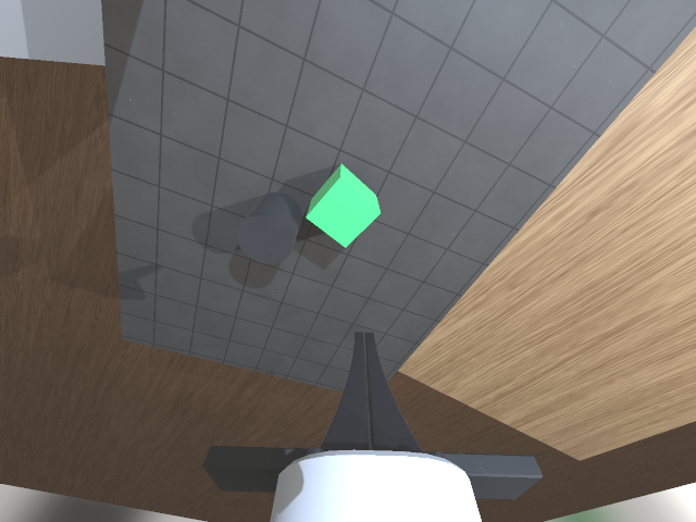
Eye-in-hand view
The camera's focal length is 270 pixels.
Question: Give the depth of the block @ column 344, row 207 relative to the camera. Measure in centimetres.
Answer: 24.3 centimetres.

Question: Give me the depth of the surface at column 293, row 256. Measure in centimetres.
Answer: 33.0 centimetres.

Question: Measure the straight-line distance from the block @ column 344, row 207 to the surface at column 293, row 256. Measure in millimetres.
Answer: 117 millimetres.

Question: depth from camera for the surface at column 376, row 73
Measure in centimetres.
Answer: 22.8 centimetres.

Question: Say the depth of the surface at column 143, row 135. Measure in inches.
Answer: 10.1 inches.

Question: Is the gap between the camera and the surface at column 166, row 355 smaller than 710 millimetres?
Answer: No.

